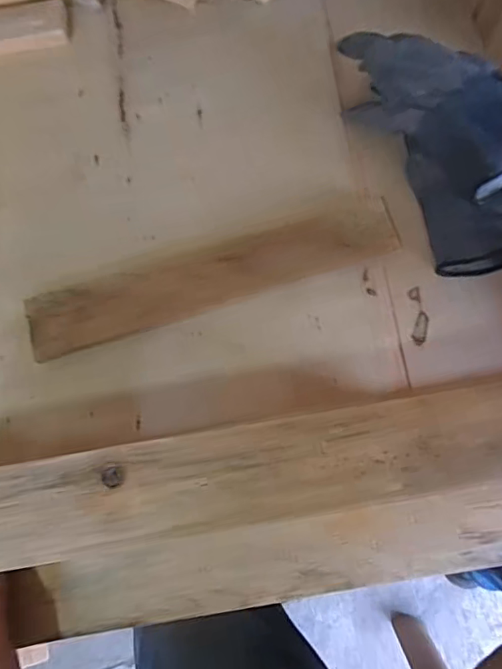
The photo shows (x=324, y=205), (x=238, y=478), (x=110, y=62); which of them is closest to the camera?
(x=238, y=478)

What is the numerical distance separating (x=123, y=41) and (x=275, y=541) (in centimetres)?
53.3

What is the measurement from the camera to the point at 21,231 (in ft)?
1.52

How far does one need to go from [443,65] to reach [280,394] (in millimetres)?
321

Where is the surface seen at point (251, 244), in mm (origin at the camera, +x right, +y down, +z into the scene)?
(0, -86, 457)

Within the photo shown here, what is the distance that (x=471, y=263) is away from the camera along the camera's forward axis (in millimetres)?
428

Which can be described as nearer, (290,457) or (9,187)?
(290,457)

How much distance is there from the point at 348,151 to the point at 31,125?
33.4 cm

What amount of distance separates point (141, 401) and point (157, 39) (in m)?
0.40

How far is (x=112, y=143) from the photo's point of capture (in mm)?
500

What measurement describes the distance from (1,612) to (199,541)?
148mm

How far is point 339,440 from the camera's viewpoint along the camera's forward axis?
301 millimetres

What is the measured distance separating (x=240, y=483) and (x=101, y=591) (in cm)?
17.1

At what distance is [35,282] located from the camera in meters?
0.44

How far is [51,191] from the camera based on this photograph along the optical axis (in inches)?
18.90

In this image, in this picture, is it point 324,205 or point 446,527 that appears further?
point 324,205

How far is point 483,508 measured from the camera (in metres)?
0.38

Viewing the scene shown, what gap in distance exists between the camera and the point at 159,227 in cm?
47.3

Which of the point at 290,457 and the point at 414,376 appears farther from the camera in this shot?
the point at 414,376

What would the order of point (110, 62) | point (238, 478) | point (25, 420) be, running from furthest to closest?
point (110, 62) > point (25, 420) > point (238, 478)

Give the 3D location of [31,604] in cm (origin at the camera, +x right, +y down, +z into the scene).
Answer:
(-16.5, 20.3, 36.1)

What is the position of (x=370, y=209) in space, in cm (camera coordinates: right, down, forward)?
(11.4, -11.9, 46.0)

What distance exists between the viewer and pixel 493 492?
37.8 cm
